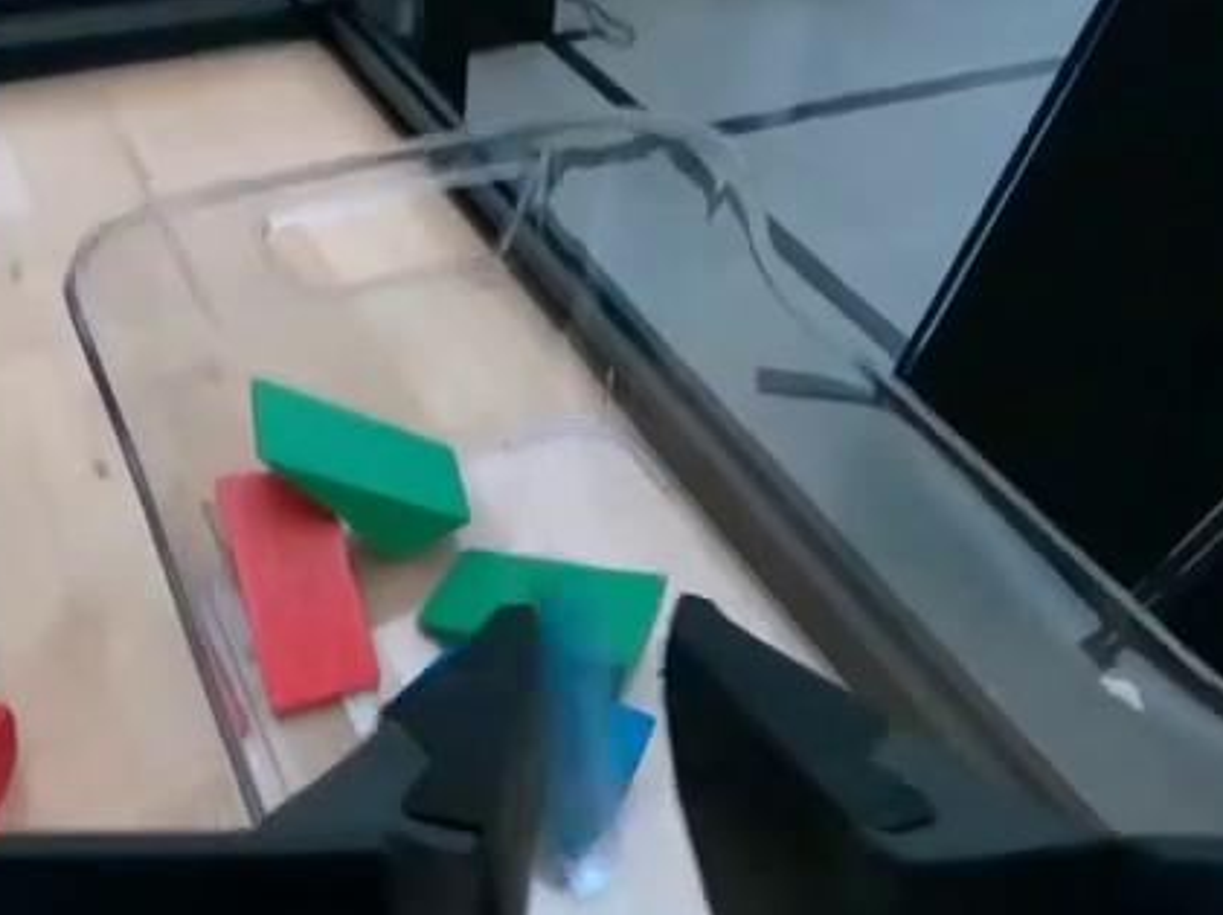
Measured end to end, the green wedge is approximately 6.4 centimeters.
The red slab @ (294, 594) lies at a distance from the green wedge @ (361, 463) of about 4.0 centimeters.
